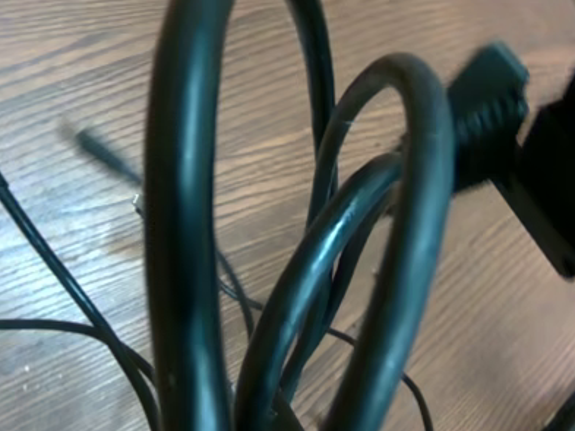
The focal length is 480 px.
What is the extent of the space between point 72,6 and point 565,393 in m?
0.601

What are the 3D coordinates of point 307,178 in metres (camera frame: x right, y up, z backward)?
(0.017, 0.031, -0.418)

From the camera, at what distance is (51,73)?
325 millimetres

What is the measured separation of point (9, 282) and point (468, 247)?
42.3cm

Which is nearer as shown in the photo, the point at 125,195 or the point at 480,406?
the point at 125,195

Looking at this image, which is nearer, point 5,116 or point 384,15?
point 5,116

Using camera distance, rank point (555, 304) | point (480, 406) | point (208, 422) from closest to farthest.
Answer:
point (208, 422), point (480, 406), point (555, 304)

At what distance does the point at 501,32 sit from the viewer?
650mm

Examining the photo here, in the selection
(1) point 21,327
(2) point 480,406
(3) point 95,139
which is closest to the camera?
(1) point 21,327

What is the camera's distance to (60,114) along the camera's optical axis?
0.320 metres

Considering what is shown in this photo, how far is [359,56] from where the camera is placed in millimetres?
496

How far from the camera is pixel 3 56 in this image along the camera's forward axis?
0.310 m

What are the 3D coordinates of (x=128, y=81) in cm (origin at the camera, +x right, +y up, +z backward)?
(-12.1, 10.1, -35.4)

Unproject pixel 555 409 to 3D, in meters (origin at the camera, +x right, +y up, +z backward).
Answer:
(0.278, -0.204, -0.509)

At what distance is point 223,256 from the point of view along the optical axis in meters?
0.356

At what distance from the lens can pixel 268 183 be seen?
395mm

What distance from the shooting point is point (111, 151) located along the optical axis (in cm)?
33.2

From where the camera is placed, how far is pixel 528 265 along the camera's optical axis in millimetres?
549

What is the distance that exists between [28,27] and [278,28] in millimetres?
216

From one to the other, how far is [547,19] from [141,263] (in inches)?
27.67

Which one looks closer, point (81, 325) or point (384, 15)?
point (81, 325)

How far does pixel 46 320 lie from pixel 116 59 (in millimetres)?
198

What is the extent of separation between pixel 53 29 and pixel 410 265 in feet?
1.173
